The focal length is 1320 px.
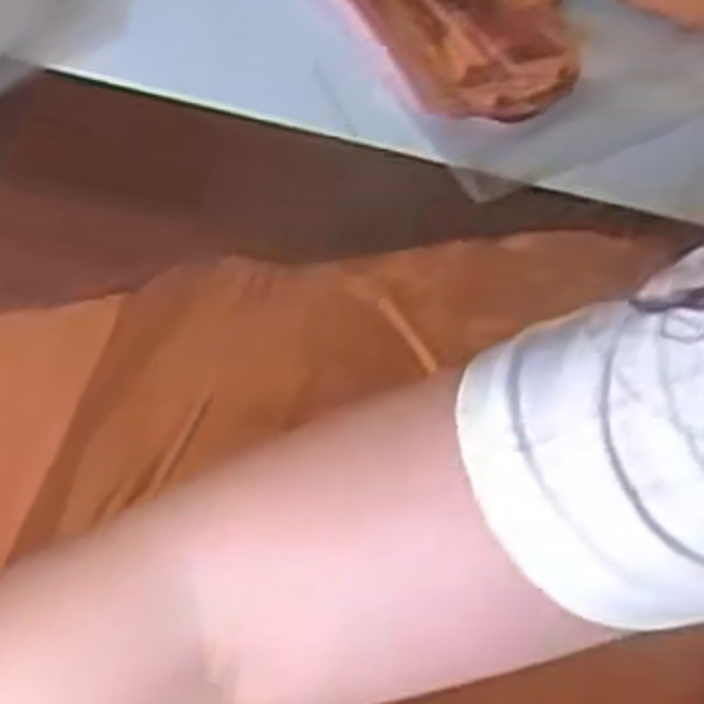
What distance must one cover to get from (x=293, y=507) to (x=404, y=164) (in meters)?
0.324

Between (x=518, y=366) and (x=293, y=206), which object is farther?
(x=293, y=206)

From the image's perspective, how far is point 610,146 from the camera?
638 millimetres

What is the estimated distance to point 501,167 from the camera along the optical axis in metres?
0.631

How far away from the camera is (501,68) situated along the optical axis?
663mm

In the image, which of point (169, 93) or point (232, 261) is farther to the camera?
point (169, 93)

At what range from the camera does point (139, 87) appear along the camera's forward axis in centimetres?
67.8

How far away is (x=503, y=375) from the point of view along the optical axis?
32.1 centimetres

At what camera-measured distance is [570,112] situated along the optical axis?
2.118 ft

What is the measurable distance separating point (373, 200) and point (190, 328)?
4.41 inches

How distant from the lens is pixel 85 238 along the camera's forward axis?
0.589m

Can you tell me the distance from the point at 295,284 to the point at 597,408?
0.286 m

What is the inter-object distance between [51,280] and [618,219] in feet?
0.854

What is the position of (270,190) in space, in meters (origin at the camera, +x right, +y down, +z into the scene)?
(-0.038, -0.076, 0.615)

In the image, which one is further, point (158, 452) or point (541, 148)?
point (541, 148)

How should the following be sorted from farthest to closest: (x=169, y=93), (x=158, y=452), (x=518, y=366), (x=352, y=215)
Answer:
(x=169, y=93) > (x=352, y=215) > (x=158, y=452) > (x=518, y=366)

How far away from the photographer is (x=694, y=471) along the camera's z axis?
31.1 centimetres

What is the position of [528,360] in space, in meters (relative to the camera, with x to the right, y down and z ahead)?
(0.041, 0.001, 0.320)

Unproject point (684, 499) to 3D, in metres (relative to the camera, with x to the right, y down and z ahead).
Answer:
(0.073, 0.032, 0.312)

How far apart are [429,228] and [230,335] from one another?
4.27 inches

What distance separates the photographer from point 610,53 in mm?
677

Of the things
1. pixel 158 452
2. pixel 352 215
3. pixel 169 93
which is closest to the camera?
pixel 158 452

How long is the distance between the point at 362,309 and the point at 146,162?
0.413 feet
